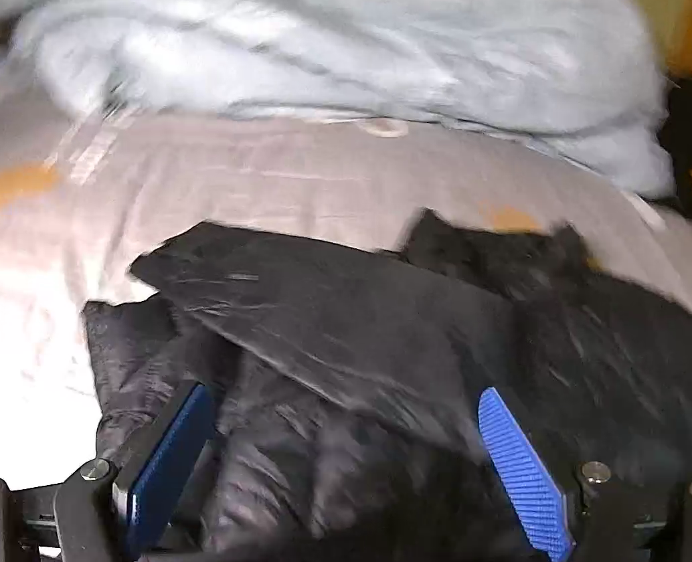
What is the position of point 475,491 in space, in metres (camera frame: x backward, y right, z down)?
(-0.178, 0.065, 0.105)

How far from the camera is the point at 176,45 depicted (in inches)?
16.39

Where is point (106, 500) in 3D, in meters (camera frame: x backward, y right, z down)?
(-0.062, -0.047, 0.043)

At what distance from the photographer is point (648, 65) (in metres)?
0.48

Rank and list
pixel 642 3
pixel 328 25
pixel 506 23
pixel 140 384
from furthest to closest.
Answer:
pixel 642 3 → pixel 506 23 → pixel 328 25 → pixel 140 384

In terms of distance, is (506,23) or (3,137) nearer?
(3,137)

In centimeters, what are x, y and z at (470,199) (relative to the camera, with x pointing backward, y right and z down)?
(-44.1, 13.9, -9.2)

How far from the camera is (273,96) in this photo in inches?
18.64

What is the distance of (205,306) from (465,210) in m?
0.30

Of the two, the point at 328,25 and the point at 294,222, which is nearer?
the point at 294,222

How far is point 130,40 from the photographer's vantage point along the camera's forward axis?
0.40 metres

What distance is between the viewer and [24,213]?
304mm

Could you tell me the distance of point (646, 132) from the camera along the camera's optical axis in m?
0.54

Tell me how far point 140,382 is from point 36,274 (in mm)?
174

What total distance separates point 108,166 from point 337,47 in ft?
1.01

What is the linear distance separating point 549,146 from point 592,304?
15.01 inches

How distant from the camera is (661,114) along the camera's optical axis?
0.56m

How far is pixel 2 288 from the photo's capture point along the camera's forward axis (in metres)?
0.24

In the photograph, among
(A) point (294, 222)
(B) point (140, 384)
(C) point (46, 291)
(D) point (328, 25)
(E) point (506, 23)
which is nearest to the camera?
(B) point (140, 384)

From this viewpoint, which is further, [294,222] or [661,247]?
[661,247]

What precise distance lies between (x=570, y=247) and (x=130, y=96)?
54.7 cm

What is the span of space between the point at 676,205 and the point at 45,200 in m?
0.95

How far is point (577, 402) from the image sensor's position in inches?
9.53
